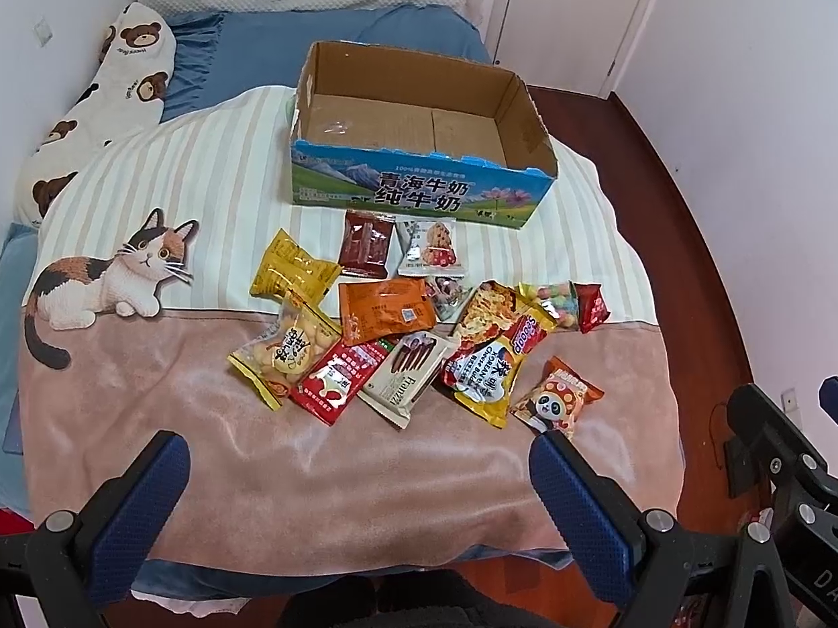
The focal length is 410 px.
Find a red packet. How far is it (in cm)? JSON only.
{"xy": [337, 384], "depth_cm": 46.0}
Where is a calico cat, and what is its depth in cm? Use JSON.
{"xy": [109, 280], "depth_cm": 47.2}
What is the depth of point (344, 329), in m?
0.49
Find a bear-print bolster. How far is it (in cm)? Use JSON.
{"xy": [102, 112], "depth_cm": 104.1}
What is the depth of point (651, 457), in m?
0.41
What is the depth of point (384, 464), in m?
0.42
